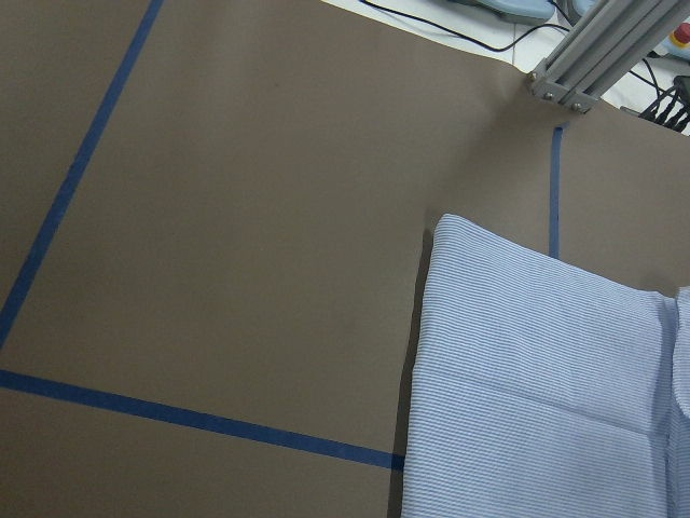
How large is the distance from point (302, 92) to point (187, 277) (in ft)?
0.648

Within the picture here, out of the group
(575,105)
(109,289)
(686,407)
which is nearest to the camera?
(109,289)

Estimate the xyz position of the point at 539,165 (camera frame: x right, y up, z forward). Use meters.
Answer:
(0.188, 0.093, 0.486)

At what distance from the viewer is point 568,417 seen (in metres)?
0.393

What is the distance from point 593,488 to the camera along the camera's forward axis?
377 mm

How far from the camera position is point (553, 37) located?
2.374 feet

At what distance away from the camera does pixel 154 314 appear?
34.3cm

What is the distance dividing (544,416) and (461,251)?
14.3 centimetres

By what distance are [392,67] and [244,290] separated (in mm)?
267

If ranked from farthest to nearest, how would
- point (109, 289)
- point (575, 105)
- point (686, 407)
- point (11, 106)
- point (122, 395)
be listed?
1. point (575, 105)
2. point (686, 407)
3. point (11, 106)
4. point (109, 289)
5. point (122, 395)

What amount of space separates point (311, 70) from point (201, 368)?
0.279 metres

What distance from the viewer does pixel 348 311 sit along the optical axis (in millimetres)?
381

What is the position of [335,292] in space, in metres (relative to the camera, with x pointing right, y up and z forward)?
(-0.007, -0.024, 0.383)

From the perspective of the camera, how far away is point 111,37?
41.3 cm

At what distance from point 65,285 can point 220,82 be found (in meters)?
0.207

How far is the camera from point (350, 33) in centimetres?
48.4

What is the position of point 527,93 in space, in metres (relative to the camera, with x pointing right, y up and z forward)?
(0.187, 0.173, 0.515)

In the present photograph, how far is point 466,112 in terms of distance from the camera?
48.6cm

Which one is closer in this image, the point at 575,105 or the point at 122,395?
the point at 122,395

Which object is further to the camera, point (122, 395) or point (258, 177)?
point (258, 177)

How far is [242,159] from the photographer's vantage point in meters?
0.404

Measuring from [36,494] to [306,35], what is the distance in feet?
1.366

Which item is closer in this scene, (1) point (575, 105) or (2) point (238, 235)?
(2) point (238, 235)
